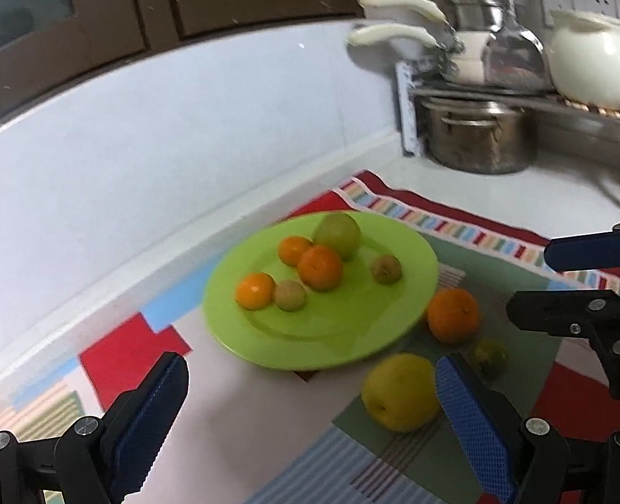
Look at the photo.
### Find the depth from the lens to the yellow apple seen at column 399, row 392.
Approx. 17.6 centimeters

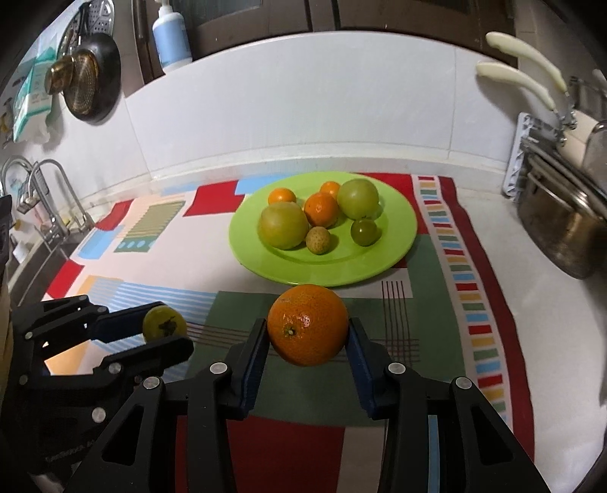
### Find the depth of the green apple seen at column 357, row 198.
Approx. 24.8 centimeters

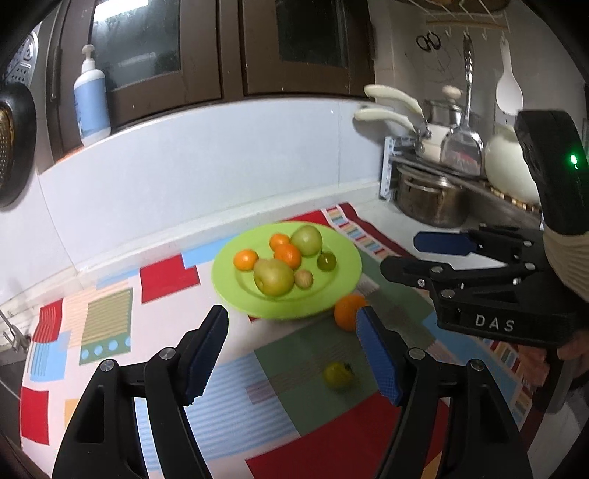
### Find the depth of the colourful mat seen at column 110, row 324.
Approx. 24.9 centimeters

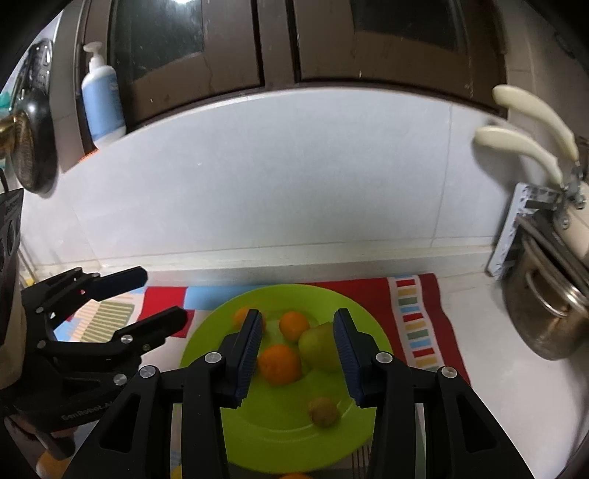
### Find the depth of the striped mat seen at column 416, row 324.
Approx. 23.7 centimeters

